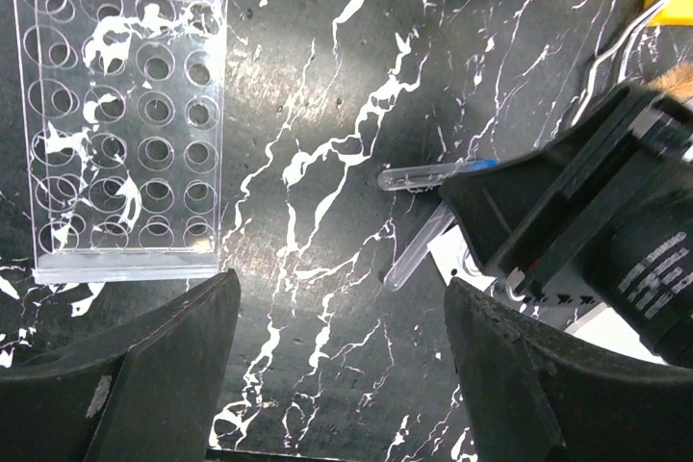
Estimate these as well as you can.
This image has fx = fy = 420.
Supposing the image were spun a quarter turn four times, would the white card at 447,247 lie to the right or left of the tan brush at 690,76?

left

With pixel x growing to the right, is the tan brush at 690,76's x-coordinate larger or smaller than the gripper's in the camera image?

larger

